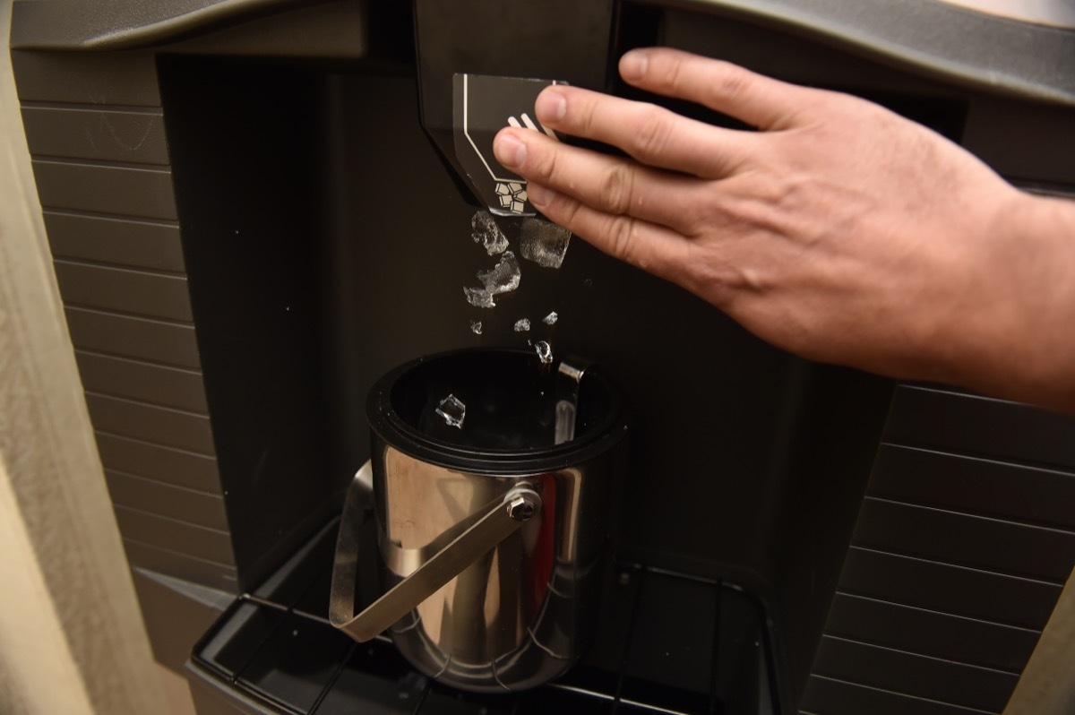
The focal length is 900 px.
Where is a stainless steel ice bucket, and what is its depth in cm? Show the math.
Position in the image: (485, 515)
Edge pixels: (456, 686), (514, 350)
Apparent size = √((514 − 456)² + (686 − 350)²) = 341 px
True size ≈ 19.0 cm
Depth = focal length × true size / apparent size = 900 × 19.0 / 341 = 50.1 cm
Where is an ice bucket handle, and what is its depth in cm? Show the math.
Position in the image: (428, 571)
Edge pixels: (329, 598), (539, 500)
Apparent size = √((539 − 329)² + (598 − 500)²) = 232 px
True size ≈ 12.2 cm
Depth = focal length × true size / apparent size = 900 × 12.2 / 232 = 47.3 cm
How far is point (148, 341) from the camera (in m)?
0.539
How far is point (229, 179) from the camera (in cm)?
53.3
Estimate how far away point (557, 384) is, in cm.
56.1
